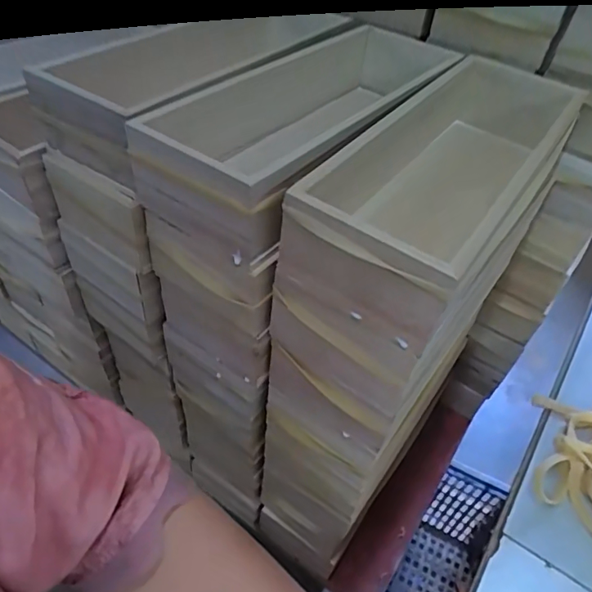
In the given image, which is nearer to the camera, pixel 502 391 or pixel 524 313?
pixel 524 313

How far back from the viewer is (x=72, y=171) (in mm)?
364

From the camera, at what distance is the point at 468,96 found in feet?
1.336

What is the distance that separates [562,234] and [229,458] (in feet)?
1.374

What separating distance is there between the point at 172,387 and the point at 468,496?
0.680 m

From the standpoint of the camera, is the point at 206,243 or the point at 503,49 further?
the point at 503,49

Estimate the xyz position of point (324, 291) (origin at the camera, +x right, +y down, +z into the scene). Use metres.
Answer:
(0.016, -0.003, 0.280)

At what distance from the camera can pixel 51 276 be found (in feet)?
1.556

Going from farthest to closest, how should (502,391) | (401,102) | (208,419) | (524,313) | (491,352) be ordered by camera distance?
(502,391), (491,352), (524,313), (208,419), (401,102)

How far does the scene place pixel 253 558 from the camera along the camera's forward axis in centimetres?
30.0

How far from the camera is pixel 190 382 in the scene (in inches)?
18.66

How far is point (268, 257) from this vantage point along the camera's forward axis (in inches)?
12.13

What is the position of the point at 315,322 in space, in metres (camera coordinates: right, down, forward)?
(0.012, 0.016, 0.301)

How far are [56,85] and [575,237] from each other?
0.474 metres

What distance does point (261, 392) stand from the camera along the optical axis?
16.25 inches

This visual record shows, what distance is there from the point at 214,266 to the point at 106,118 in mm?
114

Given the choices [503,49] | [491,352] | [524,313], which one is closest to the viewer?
[503,49]

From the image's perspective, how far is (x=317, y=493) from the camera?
1.508ft

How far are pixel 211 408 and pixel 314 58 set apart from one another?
33.0 cm

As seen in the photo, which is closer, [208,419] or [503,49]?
[503,49]

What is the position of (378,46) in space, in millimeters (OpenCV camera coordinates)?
(80, -244, 478)

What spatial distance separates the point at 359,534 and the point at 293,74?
20.57 inches

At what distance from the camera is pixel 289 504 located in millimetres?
528
